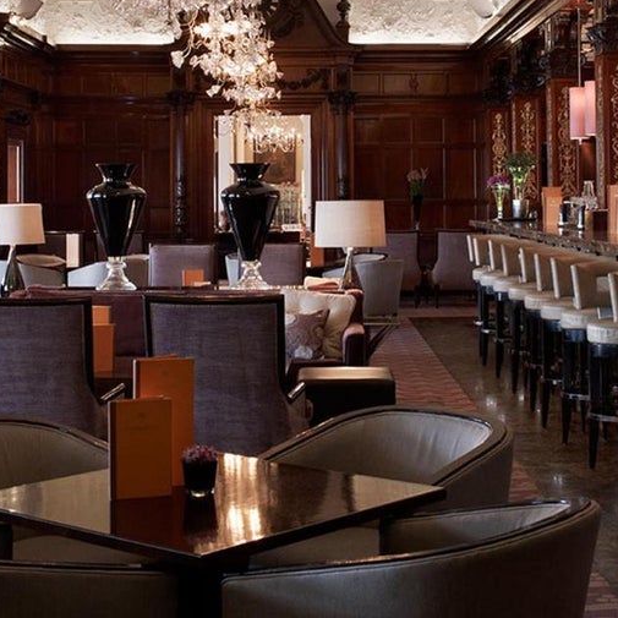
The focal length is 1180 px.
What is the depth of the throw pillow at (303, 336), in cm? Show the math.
Edge pixels: (306, 313), (306, 362)
True span ~ 25.1 cm
Span in the image = 362 - 313 = 49 px
Depth = focal length * true span / span in the image = 1180 * 25.1 / 49 = 604.4 cm
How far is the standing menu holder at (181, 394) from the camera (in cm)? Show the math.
Edge pixels: (174, 355), (174, 485)
True span ~ 33.2 cm
Span in the image = 485 - 355 = 130 px
Depth = focal length * true span / span in the image = 1180 * 33.2 / 130 = 301.4 cm
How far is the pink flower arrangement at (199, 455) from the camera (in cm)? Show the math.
Edge pixels: (181, 454), (219, 453)
True span ~ 8.8 cm
Span in the image = sqrt((219 - 181)**2 + (454 - 453)**2) = 38 px
Depth = focal length * true span / span in the image = 1180 * 8.8 / 38 = 273.3 cm
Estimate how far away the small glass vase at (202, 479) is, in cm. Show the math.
Edge pixels: (200, 459), (200, 499)
True span ~ 9.2 cm
Span in the image = 499 - 459 = 40 px
Depth = focal length * true span / span in the image = 1180 * 9.2 / 40 = 271.4 cm
